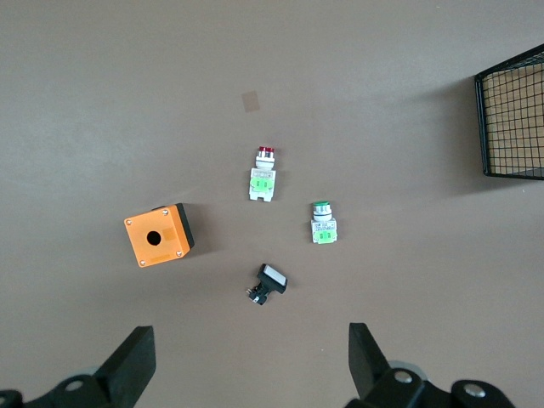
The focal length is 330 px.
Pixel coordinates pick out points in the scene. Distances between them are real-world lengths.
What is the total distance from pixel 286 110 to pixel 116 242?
13.97 inches

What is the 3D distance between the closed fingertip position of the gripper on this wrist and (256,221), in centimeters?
37.8

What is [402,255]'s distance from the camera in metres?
0.542

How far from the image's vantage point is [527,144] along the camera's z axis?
1.628ft

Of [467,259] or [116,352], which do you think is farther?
[467,259]

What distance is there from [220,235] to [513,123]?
487mm

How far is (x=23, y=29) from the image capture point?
50.2cm

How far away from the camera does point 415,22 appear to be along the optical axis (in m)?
0.487

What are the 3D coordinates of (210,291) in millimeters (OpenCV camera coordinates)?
(-110, 144, 561)

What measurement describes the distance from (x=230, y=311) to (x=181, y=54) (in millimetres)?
423

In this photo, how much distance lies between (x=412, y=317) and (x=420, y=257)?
0.346ft

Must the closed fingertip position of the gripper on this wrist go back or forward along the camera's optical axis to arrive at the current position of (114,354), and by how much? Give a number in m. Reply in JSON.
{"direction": "back", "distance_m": 0.041}

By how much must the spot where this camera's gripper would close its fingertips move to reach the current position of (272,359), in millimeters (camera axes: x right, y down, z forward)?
(6, 206, 413)

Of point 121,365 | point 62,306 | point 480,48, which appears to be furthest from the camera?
point 62,306

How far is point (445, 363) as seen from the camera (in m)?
0.570

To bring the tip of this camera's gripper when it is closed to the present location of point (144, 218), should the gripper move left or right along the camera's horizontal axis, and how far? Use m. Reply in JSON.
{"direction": "left", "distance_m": 0.180}

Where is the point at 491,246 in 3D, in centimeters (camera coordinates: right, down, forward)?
(35.6, 6.4, 53.6)

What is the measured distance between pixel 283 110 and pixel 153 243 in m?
0.282

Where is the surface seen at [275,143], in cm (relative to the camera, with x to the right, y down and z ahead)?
(0.2, -10.2, 52.0)

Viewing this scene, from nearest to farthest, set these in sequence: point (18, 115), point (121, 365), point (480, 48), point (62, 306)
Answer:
point (121, 365) → point (480, 48) → point (18, 115) → point (62, 306)

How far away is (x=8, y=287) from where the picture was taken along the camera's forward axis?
1.862 feet

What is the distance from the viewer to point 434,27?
0.488m

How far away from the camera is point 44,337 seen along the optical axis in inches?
22.88

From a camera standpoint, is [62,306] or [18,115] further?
[62,306]

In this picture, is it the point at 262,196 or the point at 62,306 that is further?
the point at 62,306

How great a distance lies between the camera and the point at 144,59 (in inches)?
19.88

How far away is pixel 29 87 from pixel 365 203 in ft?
1.853
